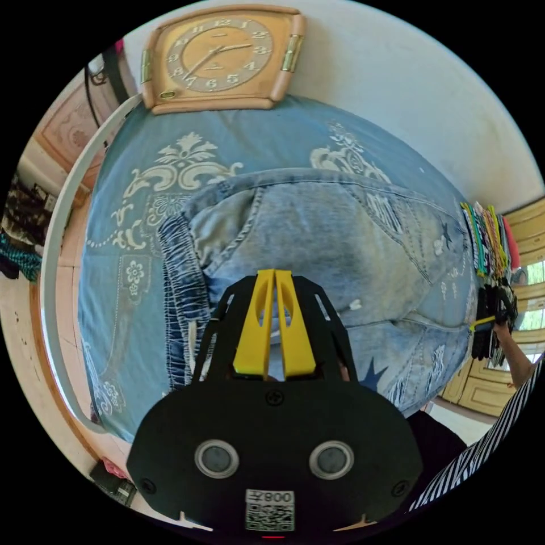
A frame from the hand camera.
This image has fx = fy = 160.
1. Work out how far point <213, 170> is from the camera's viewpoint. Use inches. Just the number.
8.6
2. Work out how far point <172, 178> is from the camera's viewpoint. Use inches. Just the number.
8.1
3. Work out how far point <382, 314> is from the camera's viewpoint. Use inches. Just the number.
9.0
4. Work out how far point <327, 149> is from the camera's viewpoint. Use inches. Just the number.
10.5
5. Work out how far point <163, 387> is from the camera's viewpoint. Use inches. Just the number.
7.0
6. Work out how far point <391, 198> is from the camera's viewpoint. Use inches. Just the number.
11.1
